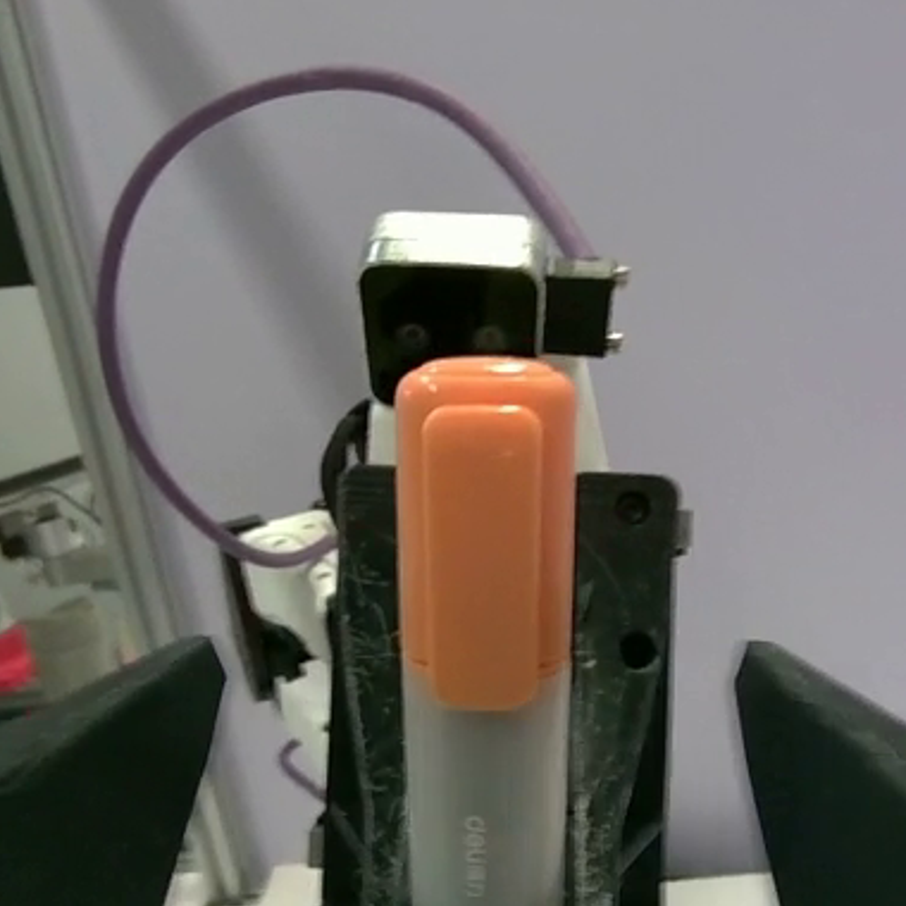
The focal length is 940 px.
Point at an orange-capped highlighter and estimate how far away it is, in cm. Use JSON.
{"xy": [485, 423], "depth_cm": 11.7}
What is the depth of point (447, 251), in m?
0.208
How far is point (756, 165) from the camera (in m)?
0.632
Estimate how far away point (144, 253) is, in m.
0.696
